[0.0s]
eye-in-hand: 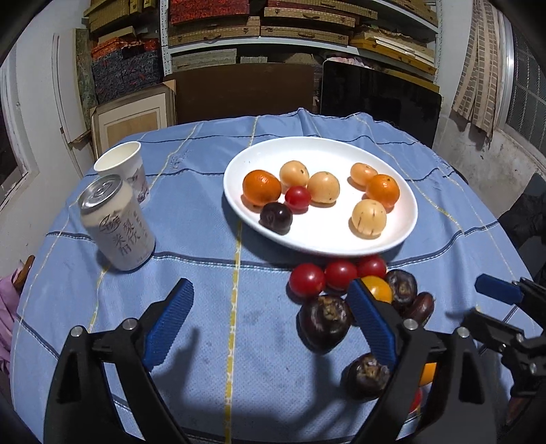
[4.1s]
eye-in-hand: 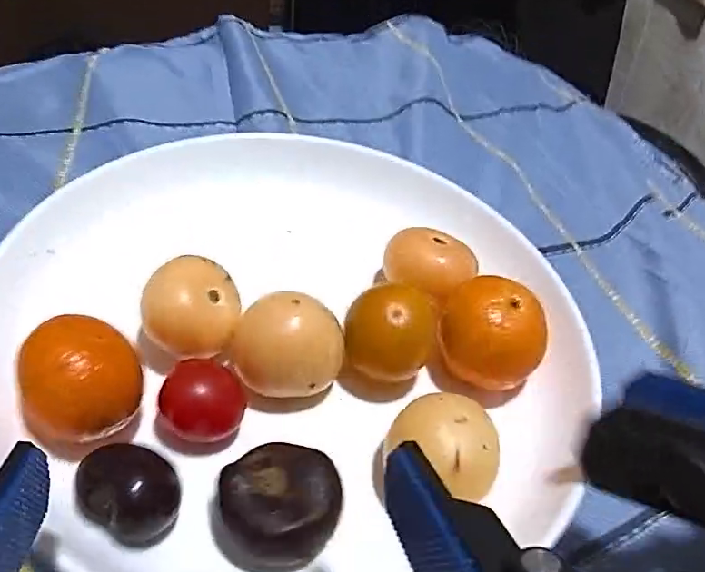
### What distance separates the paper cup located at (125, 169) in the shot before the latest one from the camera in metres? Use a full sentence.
The camera sees the paper cup located at (125, 169) in the shot before the latest one at a depth of 0.205 m.

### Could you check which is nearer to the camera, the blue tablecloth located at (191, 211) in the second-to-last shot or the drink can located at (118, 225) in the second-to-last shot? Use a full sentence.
Between the blue tablecloth located at (191, 211) in the second-to-last shot and the drink can located at (118, 225) in the second-to-last shot, the one that comes first in depth is the drink can.

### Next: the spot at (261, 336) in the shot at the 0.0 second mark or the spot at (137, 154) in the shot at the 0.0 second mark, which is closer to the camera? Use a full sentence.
When the spot at (261, 336) in the shot at the 0.0 second mark and the spot at (137, 154) in the shot at the 0.0 second mark are compared by distance to the camera, the closer is the spot at (261, 336) in the shot at the 0.0 second mark.

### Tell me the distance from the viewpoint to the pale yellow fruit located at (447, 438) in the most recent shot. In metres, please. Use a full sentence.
Relative to the camera, the pale yellow fruit located at (447, 438) in the most recent shot sits at a depth of 0.173 m.

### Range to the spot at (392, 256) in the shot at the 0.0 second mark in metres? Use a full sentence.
In camera coordinates, the spot at (392, 256) in the shot at the 0.0 second mark has a depth of 0.210 m.

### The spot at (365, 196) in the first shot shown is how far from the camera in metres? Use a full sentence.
In camera coordinates, the spot at (365, 196) in the first shot shown has a depth of 0.274 m.

